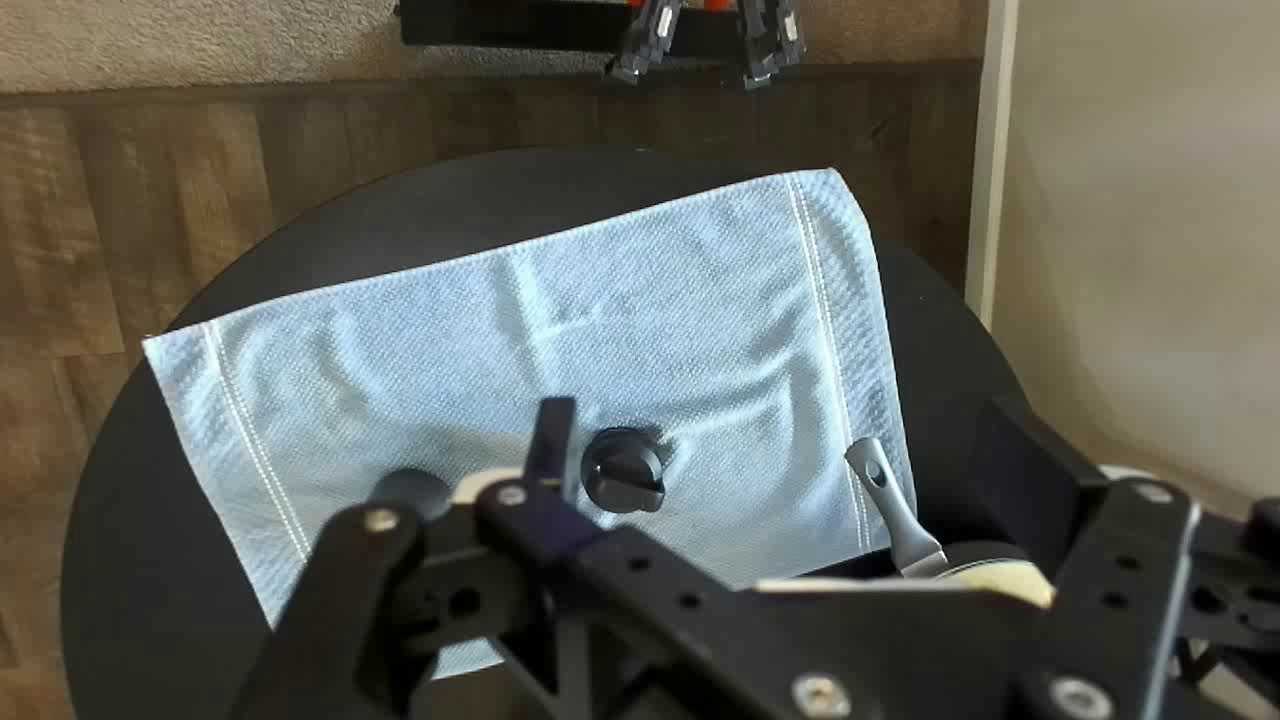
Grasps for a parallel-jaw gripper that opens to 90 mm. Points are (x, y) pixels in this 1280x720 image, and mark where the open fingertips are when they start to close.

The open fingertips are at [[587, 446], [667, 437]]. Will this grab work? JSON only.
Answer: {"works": false, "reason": "slips"}

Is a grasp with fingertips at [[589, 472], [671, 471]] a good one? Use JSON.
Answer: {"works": true}

